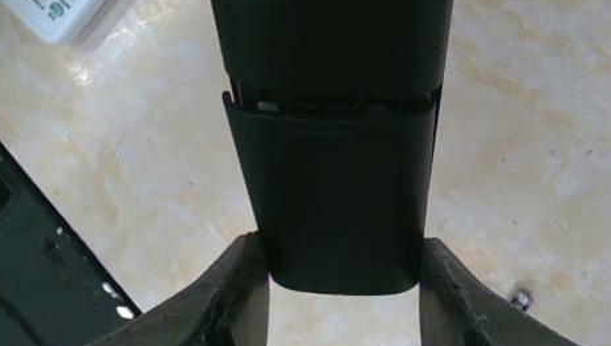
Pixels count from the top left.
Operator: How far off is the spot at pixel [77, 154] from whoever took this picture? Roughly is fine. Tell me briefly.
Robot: Estimated at 35 cm.
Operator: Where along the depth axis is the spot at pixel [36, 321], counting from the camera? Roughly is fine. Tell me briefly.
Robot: Roughly 37 cm.
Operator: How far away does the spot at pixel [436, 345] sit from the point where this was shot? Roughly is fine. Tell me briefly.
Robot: Looks like 10 cm.
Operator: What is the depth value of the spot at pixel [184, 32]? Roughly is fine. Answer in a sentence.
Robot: I'd say 33 cm.
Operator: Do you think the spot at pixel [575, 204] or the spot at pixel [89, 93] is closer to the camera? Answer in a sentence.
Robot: The spot at pixel [575, 204] is closest.
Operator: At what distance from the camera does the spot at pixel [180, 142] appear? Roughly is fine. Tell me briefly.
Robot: 34 cm, roughly.
